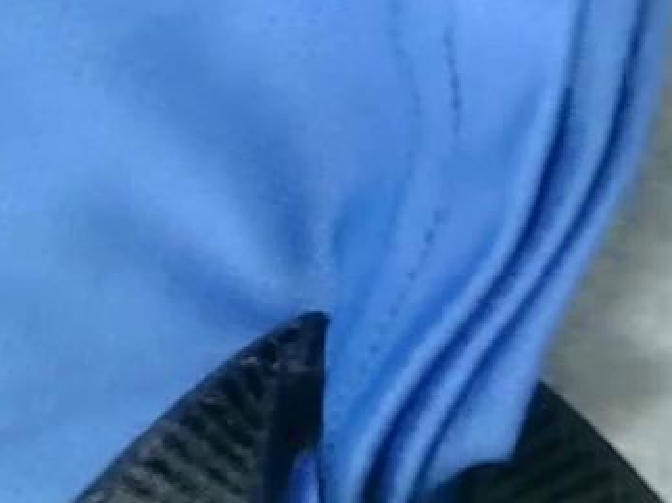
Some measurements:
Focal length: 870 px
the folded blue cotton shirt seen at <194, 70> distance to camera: 11.1 cm
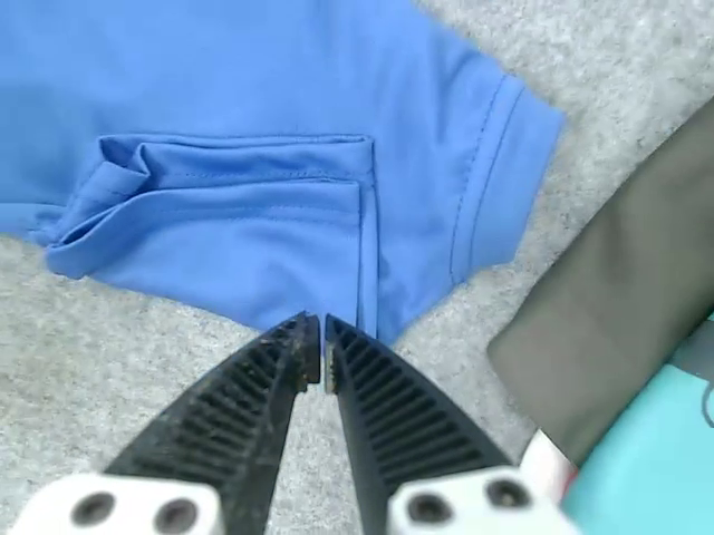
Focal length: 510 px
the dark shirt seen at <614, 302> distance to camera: 18.9 cm
